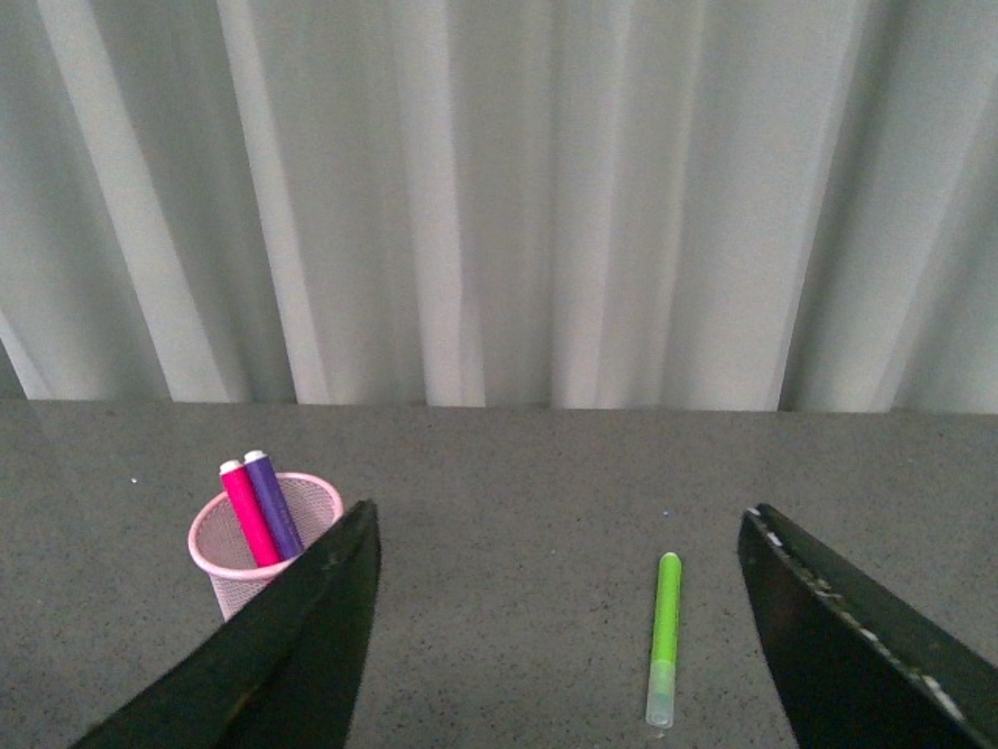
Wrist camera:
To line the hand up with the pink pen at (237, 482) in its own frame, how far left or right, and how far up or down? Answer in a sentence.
To center the pink pen at (237, 482) on the tool axis, the gripper moves 158 mm to the left and 156 mm down.
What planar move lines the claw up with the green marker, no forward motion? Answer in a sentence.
The horizontal and vertical correction to target the green marker is 115 mm to the right and 270 mm down.
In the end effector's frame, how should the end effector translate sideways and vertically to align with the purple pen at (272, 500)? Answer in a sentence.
The in-plane displacement from the gripper axis to the purple pen at (272, 500) amounts to 139 mm to the left and 166 mm down.
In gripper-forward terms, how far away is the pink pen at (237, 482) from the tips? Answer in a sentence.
In the pointing direction, the distance still to close between the jaws and the pink pen at (237, 482) is 200 mm.
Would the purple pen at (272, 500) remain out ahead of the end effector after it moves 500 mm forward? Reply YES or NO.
NO
